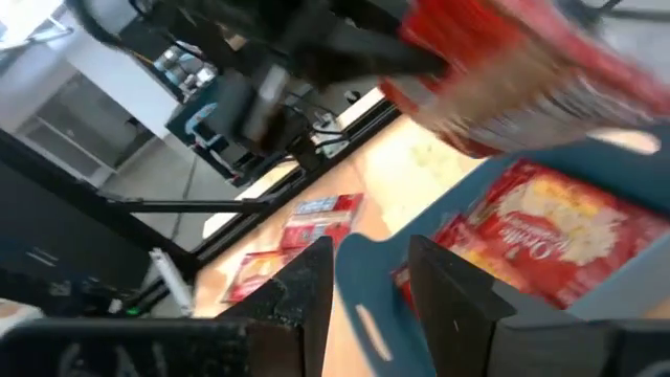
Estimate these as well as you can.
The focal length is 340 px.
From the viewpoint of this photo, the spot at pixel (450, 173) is 19.2 inches away.
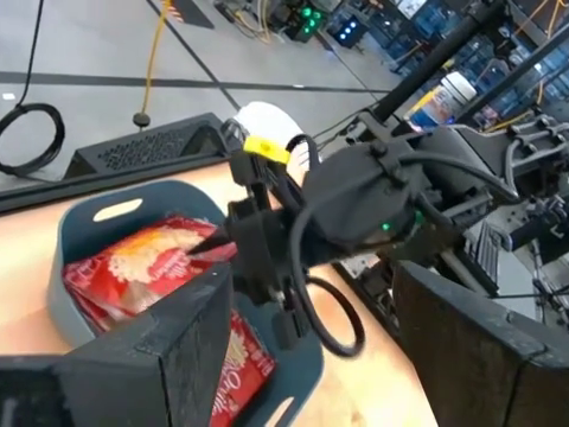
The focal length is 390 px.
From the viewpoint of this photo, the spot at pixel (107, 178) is 20.3 inches away.
